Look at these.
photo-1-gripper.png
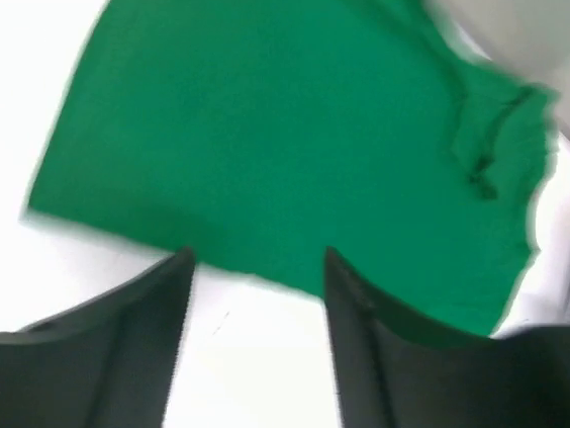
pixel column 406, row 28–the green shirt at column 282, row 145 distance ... 0.20 m
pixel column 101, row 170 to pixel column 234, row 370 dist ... 0.20 m
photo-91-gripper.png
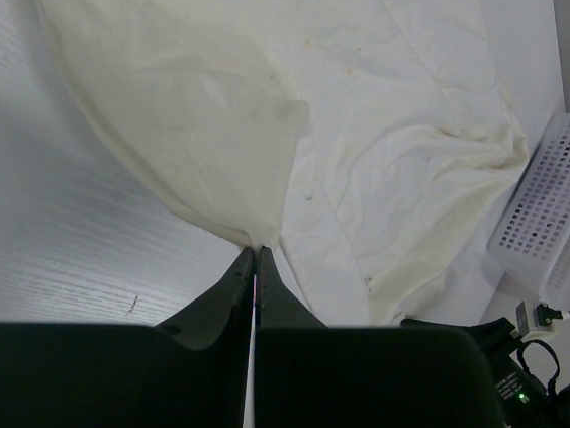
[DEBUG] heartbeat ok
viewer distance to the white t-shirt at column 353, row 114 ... 0.33 m
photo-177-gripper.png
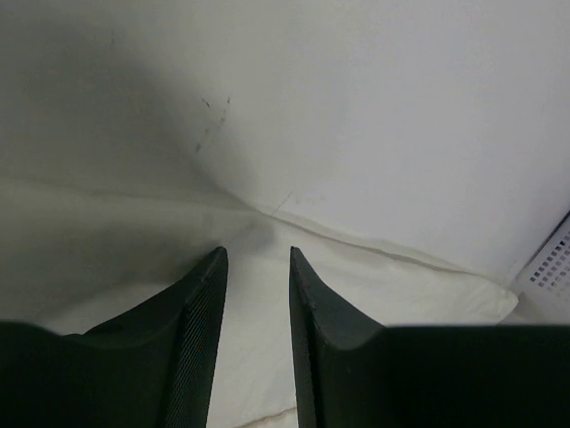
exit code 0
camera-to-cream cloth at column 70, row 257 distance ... 0.12 m
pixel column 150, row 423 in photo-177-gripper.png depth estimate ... 0.06 m
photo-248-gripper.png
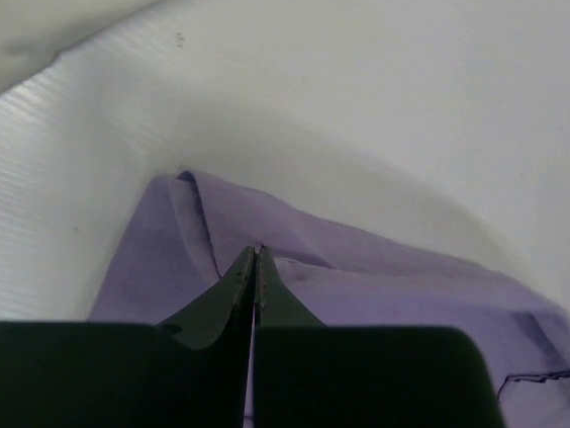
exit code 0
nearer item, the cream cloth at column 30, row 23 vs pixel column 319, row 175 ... the cream cloth at column 30, row 23
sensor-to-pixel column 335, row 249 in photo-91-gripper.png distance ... 0.38 m
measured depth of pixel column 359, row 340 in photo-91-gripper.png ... 0.03 m
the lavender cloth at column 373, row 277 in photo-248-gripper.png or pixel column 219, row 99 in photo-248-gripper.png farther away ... the lavender cloth at column 373, row 277 in photo-248-gripper.png
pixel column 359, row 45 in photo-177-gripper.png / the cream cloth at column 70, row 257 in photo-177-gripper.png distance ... 0.12 m
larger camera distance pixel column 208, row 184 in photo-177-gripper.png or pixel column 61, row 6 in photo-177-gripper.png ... pixel column 208, row 184 in photo-177-gripper.png
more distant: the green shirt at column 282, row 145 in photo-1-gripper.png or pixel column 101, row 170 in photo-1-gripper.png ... the green shirt at column 282, row 145 in photo-1-gripper.png
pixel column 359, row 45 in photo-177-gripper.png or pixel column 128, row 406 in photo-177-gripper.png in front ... pixel column 128, row 406 in photo-177-gripper.png
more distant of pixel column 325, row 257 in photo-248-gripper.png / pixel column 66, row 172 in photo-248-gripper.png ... pixel column 325, row 257 in photo-248-gripper.png
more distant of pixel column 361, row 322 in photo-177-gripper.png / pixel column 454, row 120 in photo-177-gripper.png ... pixel column 454, row 120 in photo-177-gripper.png
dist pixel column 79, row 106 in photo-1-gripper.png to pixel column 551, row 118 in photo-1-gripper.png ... 0.64 m
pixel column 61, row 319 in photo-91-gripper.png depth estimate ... 0.22 m
